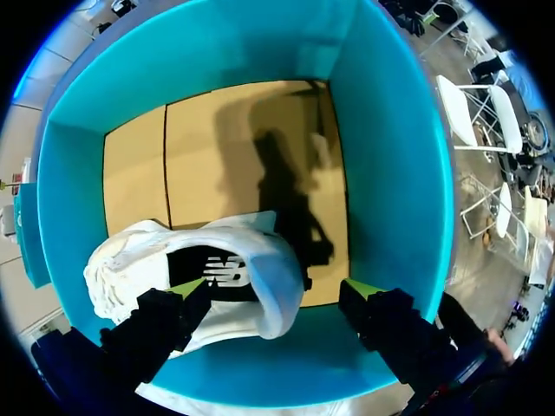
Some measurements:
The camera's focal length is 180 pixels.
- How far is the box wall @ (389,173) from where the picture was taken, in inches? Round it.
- Somewhere near 4 in.
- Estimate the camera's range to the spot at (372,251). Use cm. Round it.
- Around 14 cm.
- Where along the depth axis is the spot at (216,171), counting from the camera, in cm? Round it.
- It's roughly 19 cm from the lens.
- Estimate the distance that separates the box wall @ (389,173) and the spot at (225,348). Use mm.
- ~203 mm
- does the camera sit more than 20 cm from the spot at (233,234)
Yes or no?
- no
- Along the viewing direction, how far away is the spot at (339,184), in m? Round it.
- About 0.19 m.
